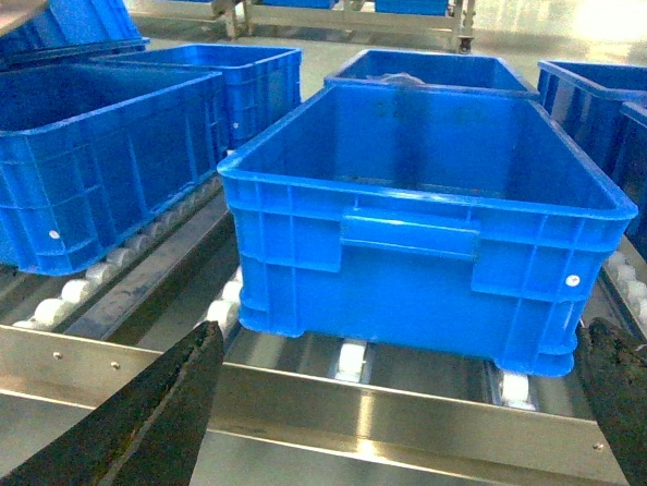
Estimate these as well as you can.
1. Tell the distance of the fingers tips to the large blue crate seen at (x=425, y=214).
Approximately 23.5 centimeters
